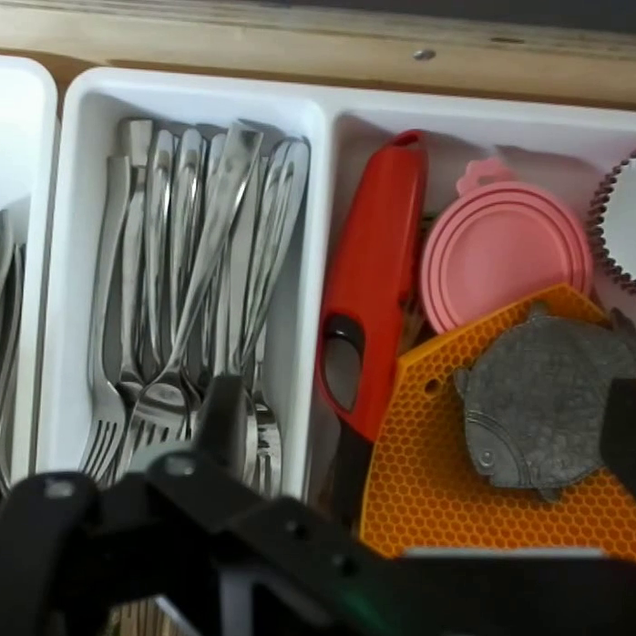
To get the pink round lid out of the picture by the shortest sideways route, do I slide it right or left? right
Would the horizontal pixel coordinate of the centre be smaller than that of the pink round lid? yes
